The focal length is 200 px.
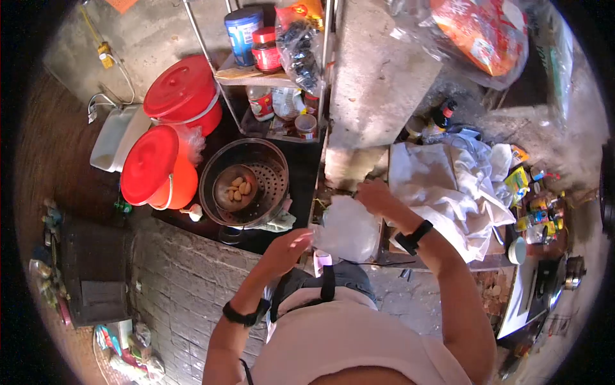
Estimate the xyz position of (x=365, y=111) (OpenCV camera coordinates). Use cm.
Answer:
(15.6, -23.7, 55.4)

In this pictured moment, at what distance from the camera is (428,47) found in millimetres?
167

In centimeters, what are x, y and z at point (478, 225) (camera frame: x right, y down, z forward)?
(61.3, 13.3, 54.0)

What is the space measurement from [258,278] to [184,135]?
469 mm

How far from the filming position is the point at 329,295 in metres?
0.40

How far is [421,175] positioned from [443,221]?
194 mm

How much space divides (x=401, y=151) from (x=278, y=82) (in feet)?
1.66

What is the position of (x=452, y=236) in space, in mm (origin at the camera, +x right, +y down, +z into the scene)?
(461, 156, 531)

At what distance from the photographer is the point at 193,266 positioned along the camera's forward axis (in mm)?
1177

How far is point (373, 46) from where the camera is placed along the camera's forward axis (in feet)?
1.10

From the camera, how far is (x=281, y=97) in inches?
23.87

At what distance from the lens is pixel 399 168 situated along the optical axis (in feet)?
2.20

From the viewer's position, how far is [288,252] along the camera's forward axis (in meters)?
0.38

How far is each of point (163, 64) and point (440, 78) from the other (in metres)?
1.04

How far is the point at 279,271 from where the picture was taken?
0.36 metres

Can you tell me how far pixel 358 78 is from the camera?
44.2 centimetres
